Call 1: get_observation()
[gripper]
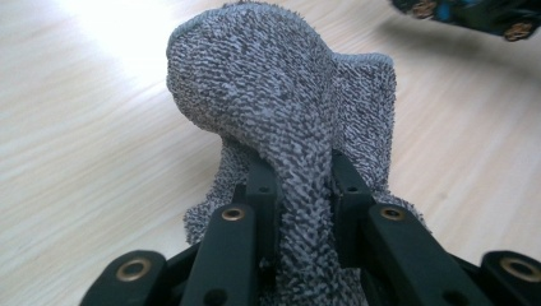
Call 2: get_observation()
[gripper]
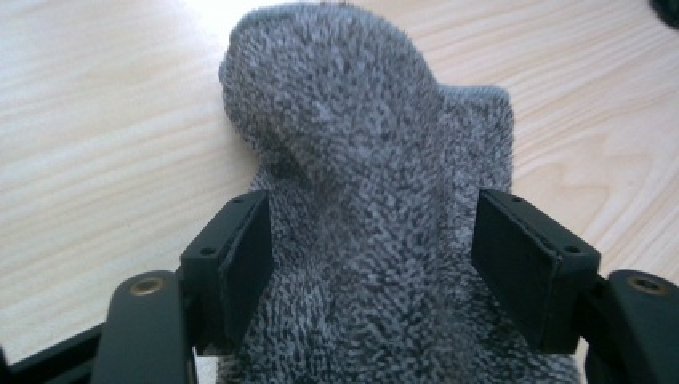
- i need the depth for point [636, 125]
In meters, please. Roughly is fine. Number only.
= 0.20
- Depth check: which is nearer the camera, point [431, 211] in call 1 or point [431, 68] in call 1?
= point [431, 211] in call 1
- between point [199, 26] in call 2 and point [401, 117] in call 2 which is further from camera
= point [199, 26] in call 2
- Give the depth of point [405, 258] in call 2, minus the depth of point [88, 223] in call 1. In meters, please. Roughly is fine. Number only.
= -0.07
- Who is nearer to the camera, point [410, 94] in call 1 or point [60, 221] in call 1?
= point [60, 221] in call 1
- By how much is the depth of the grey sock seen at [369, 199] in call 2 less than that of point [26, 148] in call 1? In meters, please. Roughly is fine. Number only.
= 0.09
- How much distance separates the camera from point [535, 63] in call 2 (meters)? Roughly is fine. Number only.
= 0.22
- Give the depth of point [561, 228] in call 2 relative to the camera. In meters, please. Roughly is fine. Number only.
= 0.08
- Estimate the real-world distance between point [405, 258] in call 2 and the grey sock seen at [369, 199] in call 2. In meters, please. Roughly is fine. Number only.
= 0.02
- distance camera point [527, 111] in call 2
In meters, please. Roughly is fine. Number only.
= 0.19
